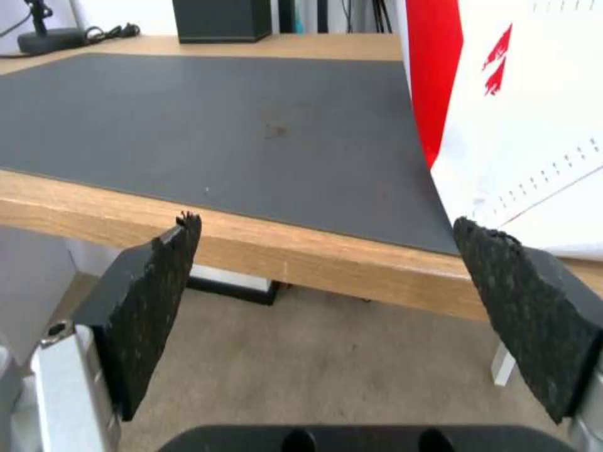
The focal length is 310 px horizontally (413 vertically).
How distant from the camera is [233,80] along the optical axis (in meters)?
0.498

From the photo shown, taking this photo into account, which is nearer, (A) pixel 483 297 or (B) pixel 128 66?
(A) pixel 483 297

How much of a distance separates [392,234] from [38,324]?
149.9cm

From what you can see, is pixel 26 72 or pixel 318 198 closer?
pixel 318 198

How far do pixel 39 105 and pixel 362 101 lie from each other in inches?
18.22

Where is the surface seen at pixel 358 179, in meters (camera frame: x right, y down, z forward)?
(0.048, -0.031, 0.265)

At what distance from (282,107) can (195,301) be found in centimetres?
106.8

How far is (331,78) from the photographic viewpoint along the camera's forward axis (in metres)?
0.486

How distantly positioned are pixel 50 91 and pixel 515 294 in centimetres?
64.1

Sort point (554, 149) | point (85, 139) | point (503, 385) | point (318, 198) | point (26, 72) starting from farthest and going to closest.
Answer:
point (503, 385), point (26, 72), point (85, 139), point (318, 198), point (554, 149)

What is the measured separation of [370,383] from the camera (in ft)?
3.391

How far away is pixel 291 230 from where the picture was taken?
0.213 metres

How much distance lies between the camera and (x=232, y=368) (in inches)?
43.72

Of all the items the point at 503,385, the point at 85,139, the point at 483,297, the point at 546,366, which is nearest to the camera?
the point at 546,366

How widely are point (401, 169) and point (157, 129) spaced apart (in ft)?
0.927

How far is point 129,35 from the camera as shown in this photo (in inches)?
33.71

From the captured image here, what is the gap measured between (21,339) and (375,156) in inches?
55.65

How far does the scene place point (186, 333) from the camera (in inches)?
47.92

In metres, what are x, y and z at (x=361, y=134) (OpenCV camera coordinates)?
(0.063, -0.076, 0.335)

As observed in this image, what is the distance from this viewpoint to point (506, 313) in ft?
0.318

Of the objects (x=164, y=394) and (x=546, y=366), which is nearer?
(x=546, y=366)

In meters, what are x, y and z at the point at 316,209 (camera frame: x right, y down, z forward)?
(0.010, -0.010, 0.232)

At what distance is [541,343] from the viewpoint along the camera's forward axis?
84mm
